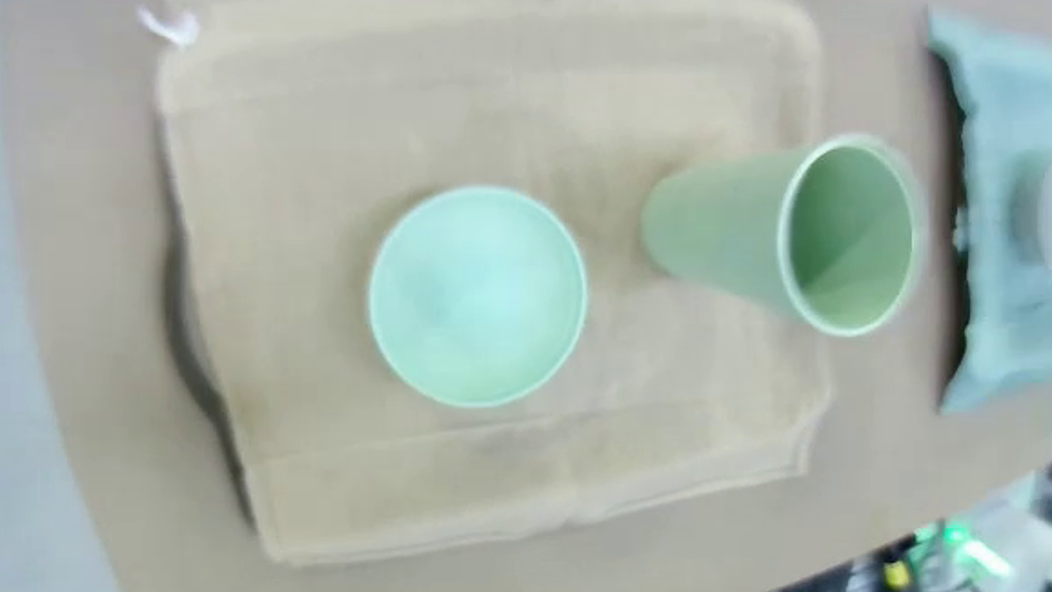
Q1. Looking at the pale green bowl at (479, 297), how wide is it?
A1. roughly 12.4 centimetres

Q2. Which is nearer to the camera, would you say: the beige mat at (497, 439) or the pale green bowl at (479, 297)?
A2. the pale green bowl

